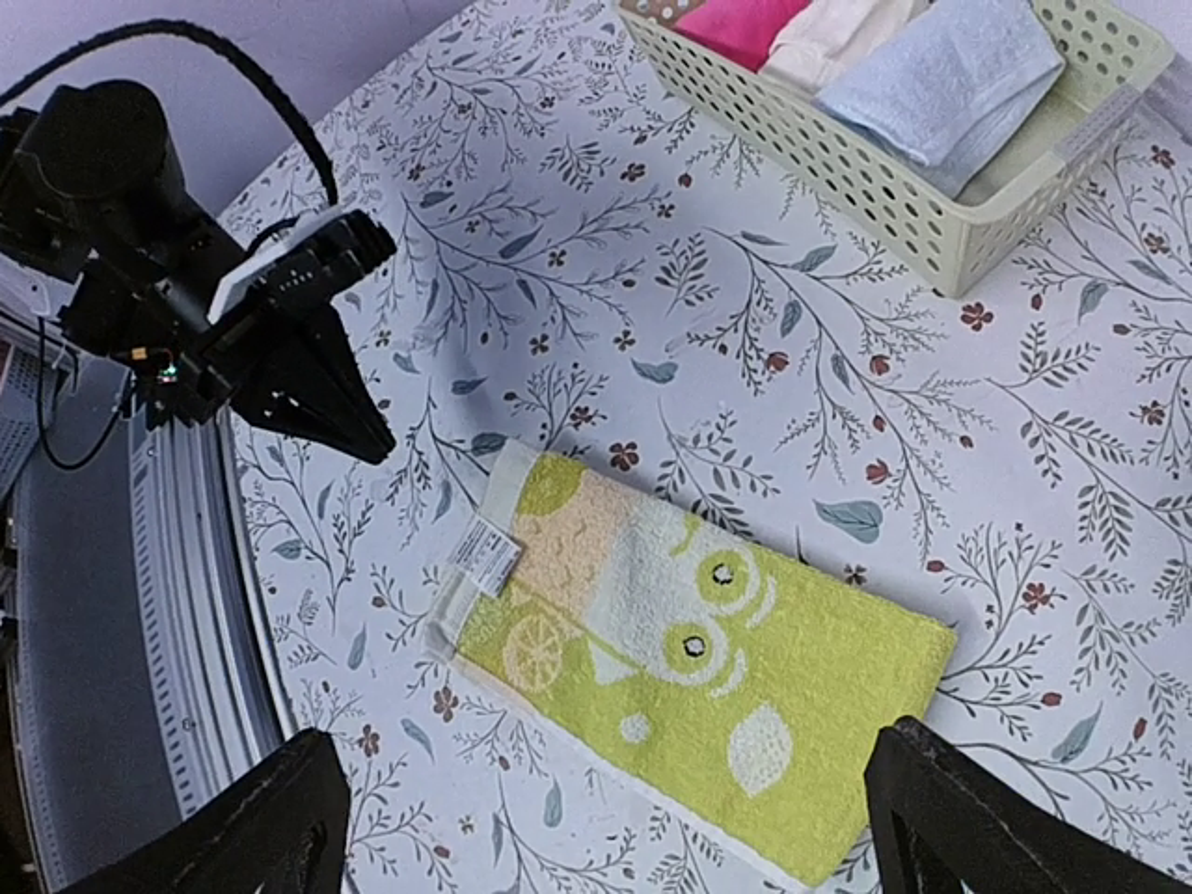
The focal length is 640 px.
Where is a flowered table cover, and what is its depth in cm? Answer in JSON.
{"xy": [615, 289], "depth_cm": 37.0}
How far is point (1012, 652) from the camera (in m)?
0.229
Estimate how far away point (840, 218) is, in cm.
32.9
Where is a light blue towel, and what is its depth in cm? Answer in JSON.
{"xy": [941, 94], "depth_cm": 26.9}
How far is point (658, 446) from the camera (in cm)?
32.8
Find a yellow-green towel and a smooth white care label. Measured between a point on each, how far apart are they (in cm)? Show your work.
Yellow-green towel: at (727, 678), depth ≈ 26.5 cm
Smooth white care label: at (487, 554), depth ≈ 32.0 cm
Gap in the image plane ≈ 12.4 cm
Depth gap = 32.0 - 26.5 = 5.5 cm
Distance = sqrt(gap in the image plane^2 + depth gap^2) = sqrt(12.4^2 + 5.5^2) = 13.6 cm
